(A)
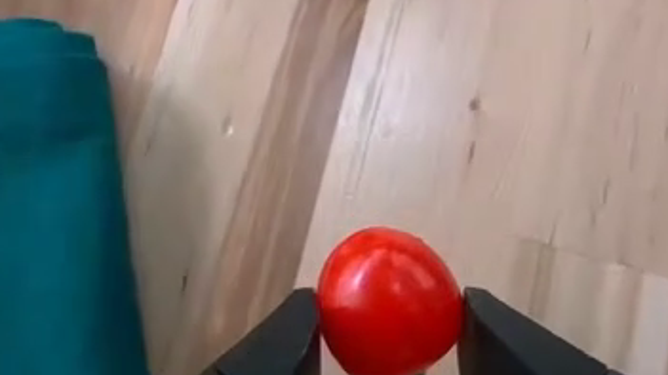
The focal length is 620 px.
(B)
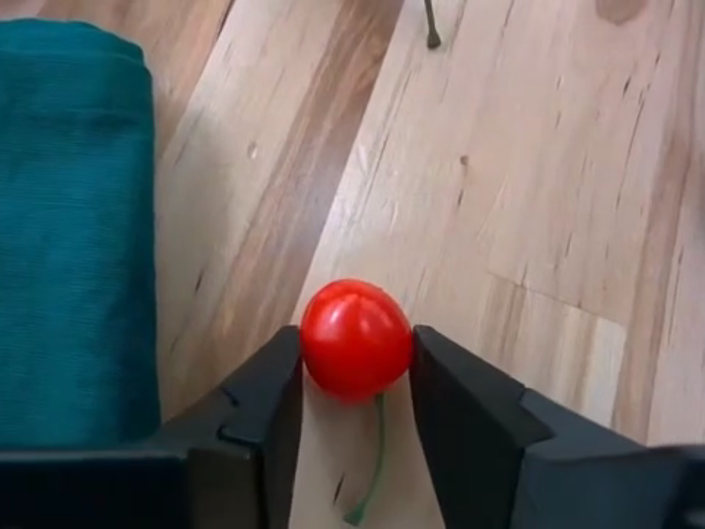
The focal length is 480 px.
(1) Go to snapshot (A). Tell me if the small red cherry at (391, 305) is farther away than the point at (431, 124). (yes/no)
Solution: no
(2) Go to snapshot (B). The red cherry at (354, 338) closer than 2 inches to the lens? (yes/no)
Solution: no
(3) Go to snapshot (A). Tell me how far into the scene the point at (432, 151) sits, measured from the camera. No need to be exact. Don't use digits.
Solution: six inches
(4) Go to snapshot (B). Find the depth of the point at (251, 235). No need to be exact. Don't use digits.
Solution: five inches
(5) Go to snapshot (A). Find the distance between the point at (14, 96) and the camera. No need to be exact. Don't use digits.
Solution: five inches
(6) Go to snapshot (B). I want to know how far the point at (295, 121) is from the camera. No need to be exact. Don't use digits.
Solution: five inches
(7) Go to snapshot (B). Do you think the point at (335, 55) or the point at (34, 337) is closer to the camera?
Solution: the point at (34, 337)
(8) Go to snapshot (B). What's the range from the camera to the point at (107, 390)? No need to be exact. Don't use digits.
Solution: four inches
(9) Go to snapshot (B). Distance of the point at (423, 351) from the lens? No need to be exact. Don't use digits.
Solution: four inches
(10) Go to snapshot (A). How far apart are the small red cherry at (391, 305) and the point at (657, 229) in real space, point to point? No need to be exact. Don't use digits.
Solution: three inches
